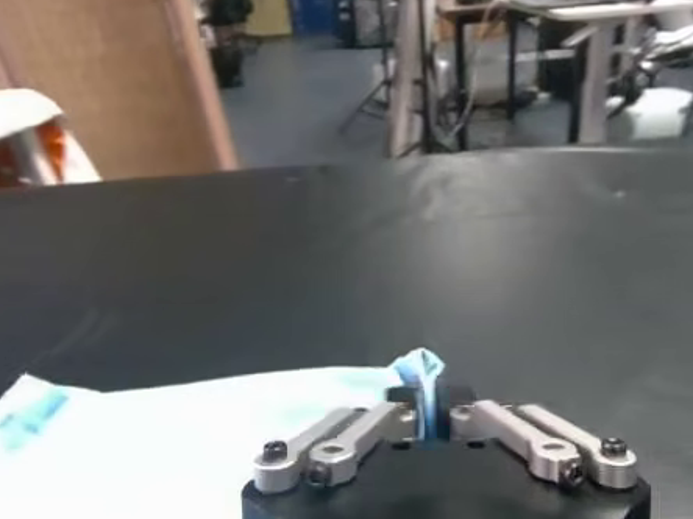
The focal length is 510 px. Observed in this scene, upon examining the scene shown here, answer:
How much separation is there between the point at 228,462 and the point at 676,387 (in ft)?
0.681

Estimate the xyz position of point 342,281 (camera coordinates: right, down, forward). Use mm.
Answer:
(-1, 14, 334)

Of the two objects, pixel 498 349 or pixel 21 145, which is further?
pixel 21 145

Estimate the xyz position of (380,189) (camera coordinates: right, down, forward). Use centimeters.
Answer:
(3.1, -6.3, 45.9)

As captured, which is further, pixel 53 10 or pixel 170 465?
pixel 53 10

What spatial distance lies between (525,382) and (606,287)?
0.317 ft

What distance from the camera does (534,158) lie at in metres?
0.481

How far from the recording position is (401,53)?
2323 mm

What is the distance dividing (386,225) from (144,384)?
202 mm

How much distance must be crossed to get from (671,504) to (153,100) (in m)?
1.887

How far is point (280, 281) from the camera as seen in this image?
346 millimetres

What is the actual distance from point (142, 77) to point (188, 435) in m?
1.762

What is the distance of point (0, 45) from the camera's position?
63.44 inches

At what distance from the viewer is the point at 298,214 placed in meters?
0.437

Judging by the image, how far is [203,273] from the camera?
369 millimetres

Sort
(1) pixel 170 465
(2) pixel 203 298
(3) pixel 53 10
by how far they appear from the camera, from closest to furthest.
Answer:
1. (1) pixel 170 465
2. (2) pixel 203 298
3. (3) pixel 53 10

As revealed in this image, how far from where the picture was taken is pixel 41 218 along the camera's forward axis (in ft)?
1.655

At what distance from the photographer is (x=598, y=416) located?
0.679 ft

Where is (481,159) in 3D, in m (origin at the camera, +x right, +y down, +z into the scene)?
(0.134, -0.099, 0.494)

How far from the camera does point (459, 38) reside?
79.23 inches

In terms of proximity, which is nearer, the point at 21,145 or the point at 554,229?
the point at 554,229

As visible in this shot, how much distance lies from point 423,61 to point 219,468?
2.189 meters

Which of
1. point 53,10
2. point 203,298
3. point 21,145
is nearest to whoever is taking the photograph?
point 203,298
